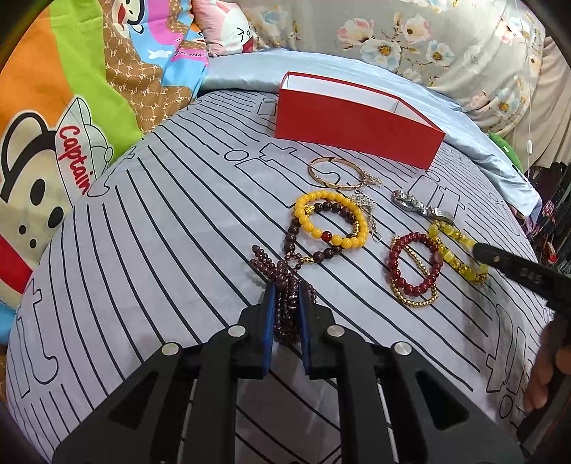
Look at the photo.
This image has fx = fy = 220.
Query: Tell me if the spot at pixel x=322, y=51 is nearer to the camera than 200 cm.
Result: yes
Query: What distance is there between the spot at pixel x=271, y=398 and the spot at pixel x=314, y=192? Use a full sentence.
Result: The direct distance between the spot at pixel x=271, y=398 and the spot at pixel x=314, y=192 works out to 15.8 cm.
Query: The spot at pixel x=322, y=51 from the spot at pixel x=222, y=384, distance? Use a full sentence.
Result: distance from the spot at pixel x=322, y=51 to the spot at pixel x=222, y=384 is roughly 130.0 cm
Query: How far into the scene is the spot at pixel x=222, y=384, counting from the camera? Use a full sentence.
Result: The distance from the camera to the spot at pixel x=222, y=384 is 4.7 cm.
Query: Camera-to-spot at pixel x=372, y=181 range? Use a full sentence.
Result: From the lens, the spot at pixel x=372, y=181 is about 21.8 cm away.
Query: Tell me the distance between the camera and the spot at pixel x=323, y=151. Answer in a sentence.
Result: The distance between the camera and the spot at pixel x=323, y=151 comes out to 24.6 cm.
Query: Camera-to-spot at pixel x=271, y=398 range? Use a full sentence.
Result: From the lens, the spot at pixel x=271, y=398 is about 8.9 cm away.
